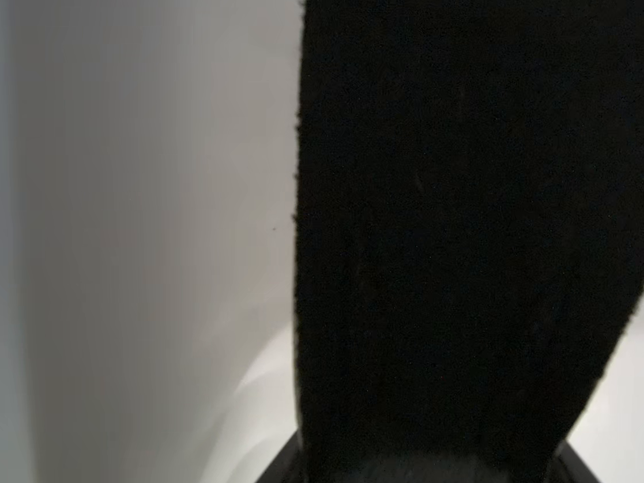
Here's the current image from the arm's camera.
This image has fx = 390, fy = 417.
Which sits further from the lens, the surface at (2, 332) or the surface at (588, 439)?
The surface at (2, 332)
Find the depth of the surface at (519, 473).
~59 mm
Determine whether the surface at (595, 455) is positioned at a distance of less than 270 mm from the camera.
Yes
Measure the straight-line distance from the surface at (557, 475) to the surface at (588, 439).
~65 mm
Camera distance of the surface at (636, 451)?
~113 mm
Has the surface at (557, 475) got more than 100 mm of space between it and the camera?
No
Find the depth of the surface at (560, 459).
~72 mm
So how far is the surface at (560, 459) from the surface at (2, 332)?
~172 mm
